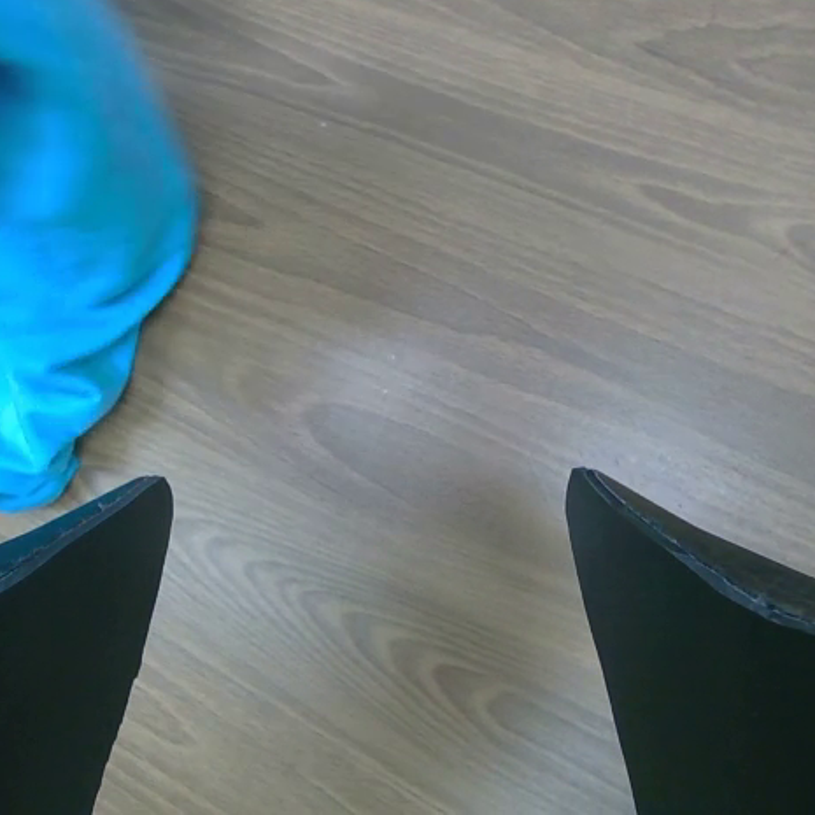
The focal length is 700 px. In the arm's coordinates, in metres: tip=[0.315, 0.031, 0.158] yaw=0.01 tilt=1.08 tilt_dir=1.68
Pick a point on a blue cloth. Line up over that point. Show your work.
Blue cloth: pixel (11, 232)
Spot straight below the gripper: (442, 512)
Gap right in the image ≈ -0.154 m
Gap up in the image ≈ 0.106 m
Image right, in the arm's axes = (cos(yaw), sin(yaw)) = (cos(0.01), sin(0.01)) = (1.000, 0.010)
Image up, in the arm's axes = (-sin(yaw), cos(yaw)) = (-0.010, 1.000)
Move = gap right * image right + gap up * image up = -0.154 * (1.000, 0.010) + 0.106 * (-0.010, 1.000) = (-0.155, 0.104) m
Goal = tip + move = (0.315, 0.031) + (-0.155, 0.104) = (0.160, 0.135) m
Length of the move = sqrt((-0.155)^2 + 0.104^2) = 0.187 m
Lined up before moving (within 0.02 m)? 0.187 >= 0.02, so no
